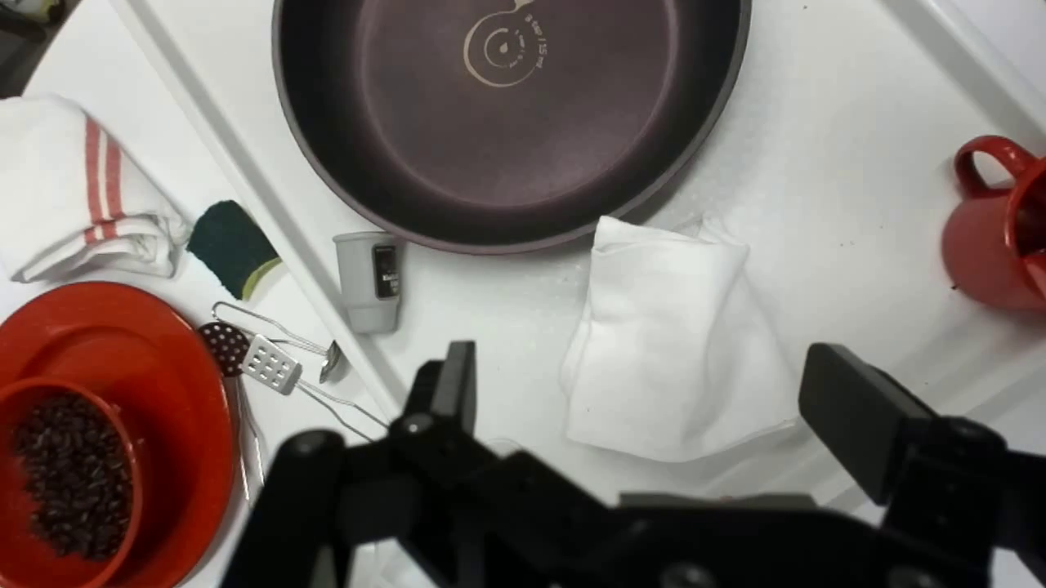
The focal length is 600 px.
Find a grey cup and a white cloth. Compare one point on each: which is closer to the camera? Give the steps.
Grey cup: at (368, 281), depth: about 42.5 cm
White cloth: at (665, 350), depth: about 36.0 cm
Comparison: 36.0 < 42.5
Closer: white cloth
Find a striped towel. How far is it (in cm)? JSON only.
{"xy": [74, 197], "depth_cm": 47.9}
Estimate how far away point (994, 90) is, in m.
0.370
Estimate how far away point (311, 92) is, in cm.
44.2
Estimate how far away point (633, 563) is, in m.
0.075
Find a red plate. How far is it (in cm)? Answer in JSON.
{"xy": [163, 367], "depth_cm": 49.2}
